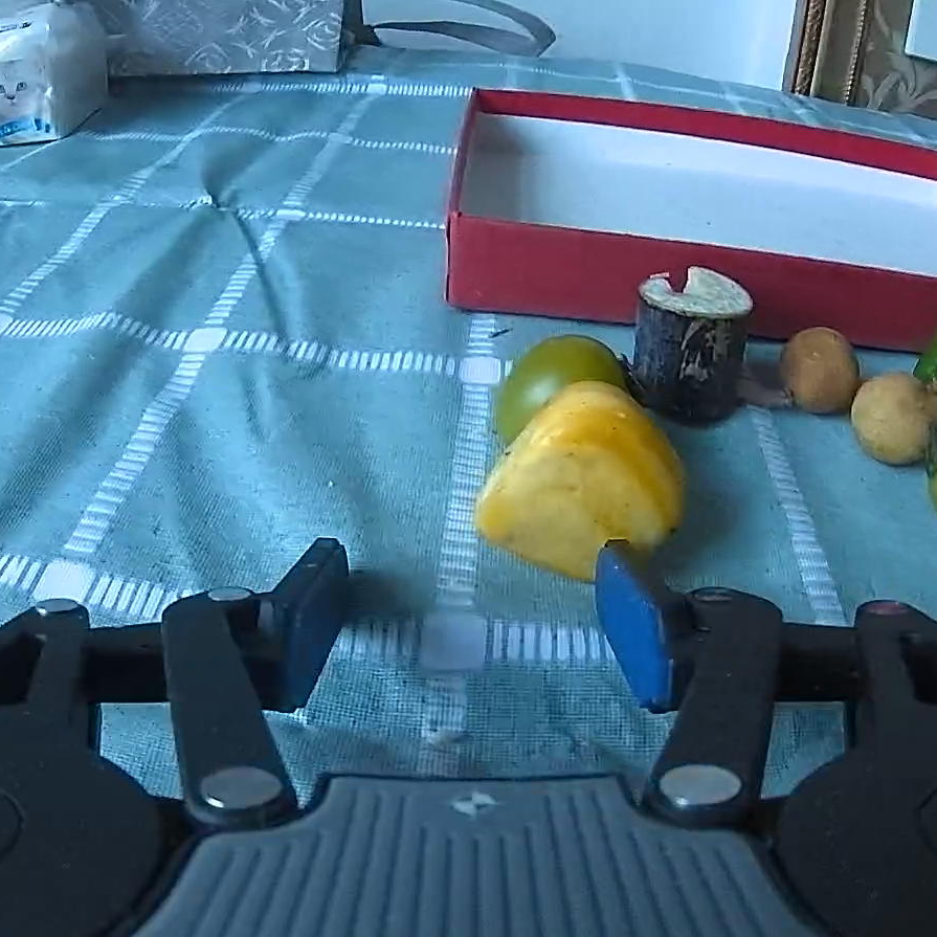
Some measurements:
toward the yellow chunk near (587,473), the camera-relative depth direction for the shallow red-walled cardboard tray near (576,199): closer
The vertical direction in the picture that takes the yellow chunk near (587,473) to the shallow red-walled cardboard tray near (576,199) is up.
